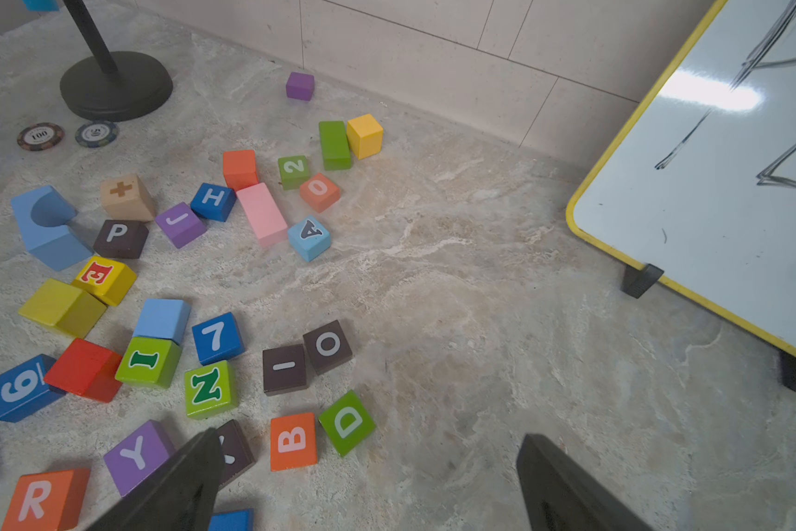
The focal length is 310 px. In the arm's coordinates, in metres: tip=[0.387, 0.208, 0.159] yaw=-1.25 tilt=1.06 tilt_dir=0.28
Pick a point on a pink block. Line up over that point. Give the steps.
Pink block: pixel (262, 213)
Where the gripper would land: (354, 475)
Gap right in the image ≈ -0.097 m
Gap up in the image ≈ 0.199 m
Image right, in the arm's axes = (cos(yaw), sin(yaw)) = (cos(-1.25), sin(-1.25)) = (0.315, -0.949)
Image up, in the arm's axes = (-sin(yaw), cos(yaw)) = (0.949, 0.315)
Move = gap right × image right + gap up × image up = -0.097 × (0.315, -0.949) + 0.199 × (0.949, 0.315) = (0.158, 0.155) m
New position = tip + move = (0.387, 0.208) + (0.158, 0.155) = (0.545, 0.363) m
Length of the move = √(0.158² + 0.155²) = 0.221 m
Lined up before moving (within 0.02 m)? 0.221 ≥ 0.02, so no
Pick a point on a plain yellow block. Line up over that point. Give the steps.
Plain yellow block: pixel (62, 307)
Where the gripper would land: (354, 475)
Gap right in the image ≈ -0.218 m
Gap up in the image ≈ 0.092 m
Image right, in the arm's axes = (cos(yaw), sin(yaw)) = (cos(-1.25), sin(-1.25)) = (0.315, -0.949)
Image up, in the arm's axes = (-sin(yaw), cos(yaw)) = (0.949, 0.315)
Move = gap right × image right + gap up × image up = -0.218 × (0.315, -0.949) + 0.092 × (0.949, 0.315) = (0.019, 0.236) m
New position = tip + move = (0.387, 0.208) + (0.019, 0.236) = (0.406, 0.444) m
Length of the move = √(0.019² + 0.236²) = 0.237 m
Lined up before moving (within 0.02 m)? 0.237 ≥ 0.02, so no
